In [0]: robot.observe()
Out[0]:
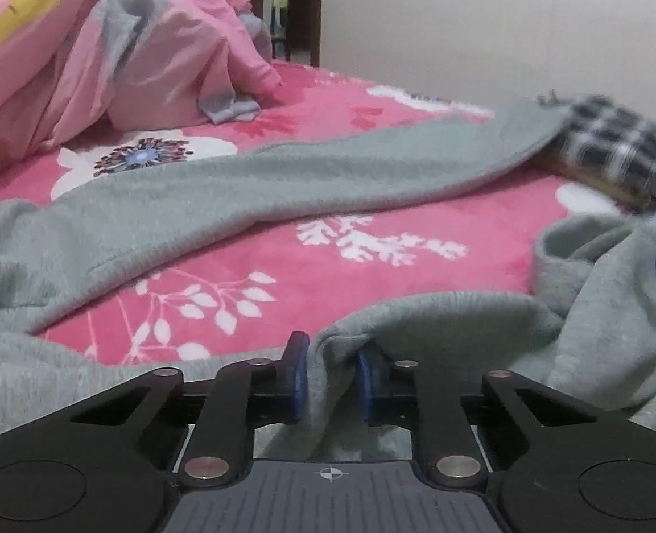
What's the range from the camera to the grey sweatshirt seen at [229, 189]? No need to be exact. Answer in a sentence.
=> Measured from the camera, the grey sweatshirt seen at [229, 189] is 39 cm away.
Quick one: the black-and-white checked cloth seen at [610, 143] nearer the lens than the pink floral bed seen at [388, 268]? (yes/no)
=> No.
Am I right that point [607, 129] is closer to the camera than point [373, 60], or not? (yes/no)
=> Yes.
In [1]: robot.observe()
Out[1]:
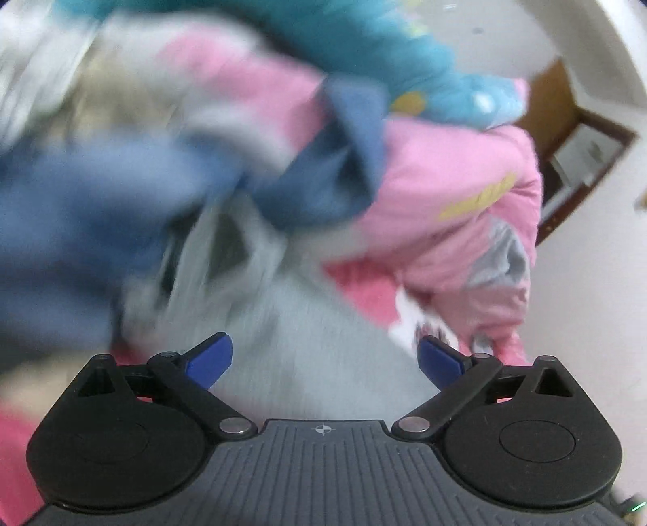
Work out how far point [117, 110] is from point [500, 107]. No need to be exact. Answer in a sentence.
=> As the crow flies, point [117, 110] to point [500, 107] is 72 cm.
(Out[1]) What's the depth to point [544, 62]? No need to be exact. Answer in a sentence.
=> Point [544, 62] has a depth from the camera of 158 cm.
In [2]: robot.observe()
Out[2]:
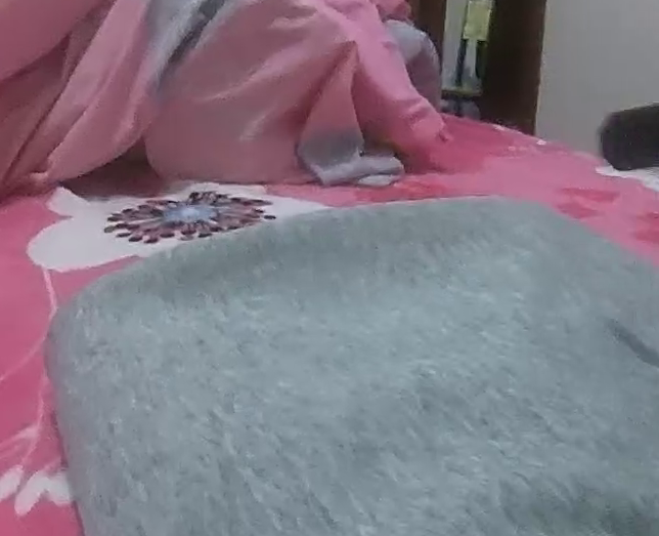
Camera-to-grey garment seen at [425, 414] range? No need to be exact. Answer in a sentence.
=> The grey garment seen at [425, 414] sits 19 cm from the camera.
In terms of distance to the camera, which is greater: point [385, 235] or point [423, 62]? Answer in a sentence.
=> For point [385, 235] versus point [423, 62], the deeper object is point [423, 62].
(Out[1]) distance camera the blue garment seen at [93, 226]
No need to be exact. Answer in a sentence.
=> Measured from the camera, the blue garment seen at [93, 226] is 12 cm away.
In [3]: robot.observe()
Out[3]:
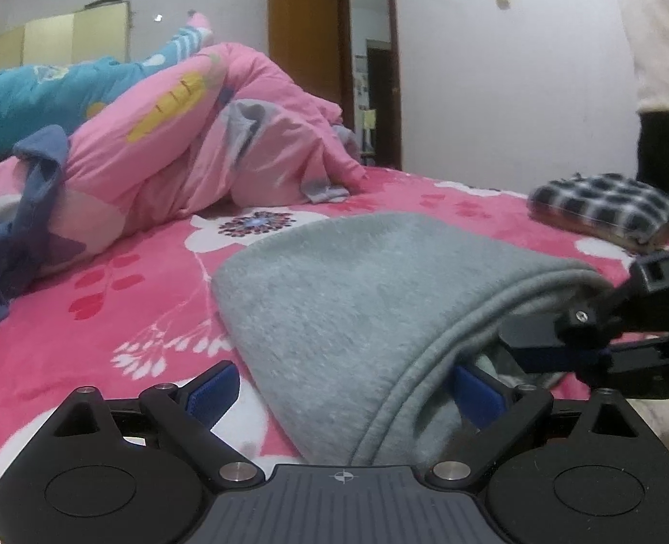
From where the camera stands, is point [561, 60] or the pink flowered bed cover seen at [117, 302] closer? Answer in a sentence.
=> Comparing point [561, 60] and the pink flowered bed cover seen at [117, 302], the smaller distance from the camera belongs to the pink flowered bed cover seen at [117, 302].
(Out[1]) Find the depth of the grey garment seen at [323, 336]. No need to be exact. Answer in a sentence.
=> Looking through the camera, the grey garment seen at [323, 336] is about 32 cm away.
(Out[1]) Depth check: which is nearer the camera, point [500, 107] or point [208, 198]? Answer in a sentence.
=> Between point [500, 107] and point [208, 198], the one closer to the camera is point [208, 198].
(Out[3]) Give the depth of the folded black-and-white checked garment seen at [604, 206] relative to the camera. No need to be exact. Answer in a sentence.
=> The folded black-and-white checked garment seen at [604, 206] is at a depth of 42 cm.
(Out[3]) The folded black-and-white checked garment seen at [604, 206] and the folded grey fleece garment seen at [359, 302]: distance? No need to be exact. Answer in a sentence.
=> A string stretched from the folded black-and-white checked garment seen at [604, 206] to the folded grey fleece garment seen at [359, 302] would measure 46 cm.
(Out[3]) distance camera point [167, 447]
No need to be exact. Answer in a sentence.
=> The camera is separated from point [167, 447] by 7 cm.
